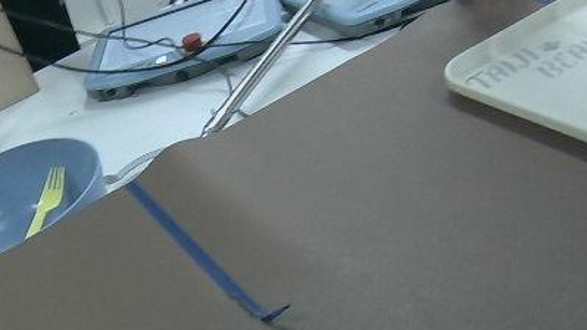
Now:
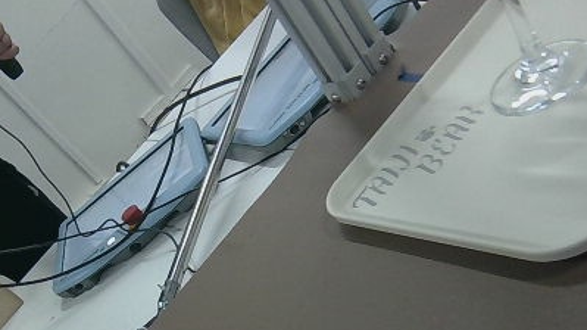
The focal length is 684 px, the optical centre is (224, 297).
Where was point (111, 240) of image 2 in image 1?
[161, 59]
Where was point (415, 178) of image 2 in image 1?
[532, 77]
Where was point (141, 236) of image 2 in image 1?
[194, 66]
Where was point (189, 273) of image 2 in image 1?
[238, 115]
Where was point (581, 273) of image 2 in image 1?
out of view
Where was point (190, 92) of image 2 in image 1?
out of view
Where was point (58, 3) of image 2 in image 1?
out of view
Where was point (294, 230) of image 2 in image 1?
[398, 87]
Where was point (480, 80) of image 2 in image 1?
out of view
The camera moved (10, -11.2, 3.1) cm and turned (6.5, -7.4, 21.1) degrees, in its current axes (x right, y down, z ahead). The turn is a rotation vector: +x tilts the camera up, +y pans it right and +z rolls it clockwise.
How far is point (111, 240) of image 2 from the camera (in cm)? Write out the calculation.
Match in image 1: (161, 59)
Lens distortion: small
Corrected for the turn = (161, 59) rotated by (-6.5, 7.4, -21.1) degrees = (184, 164)
Disparity in y = 164 - 240 = -76 px
Pixels from centre = 164 - 297 = -133 px
Depth = (focal length * move down - pixels from centre * move ahead) / disparity = (684 * (-11.2) - (-133) * 3.1) / (-76) = (-7660.8 - (-412.3)) / (-76) = -7248.5 / (-76) = 95.4 cm
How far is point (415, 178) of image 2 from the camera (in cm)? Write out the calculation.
Match in image 1: (532, 77)
Lens distortion: small
Corrected for the turn = (532, 77) rotated by (-6.5, 7.4, -21.1) degrees = (538, 35)
Disparity in y = 35 - 178 = -143 px
Pixels from centre = 35 - 297 = -262 px
Depth = (focal length * move down - pixels from centre * move ahead) / disparity = (684 * (-11.2) - (-262) * 3.1) / (-143) = (-7660.8 - (-812.2)) / (-143) = -6848.6 / (-143) = 47.9 cm
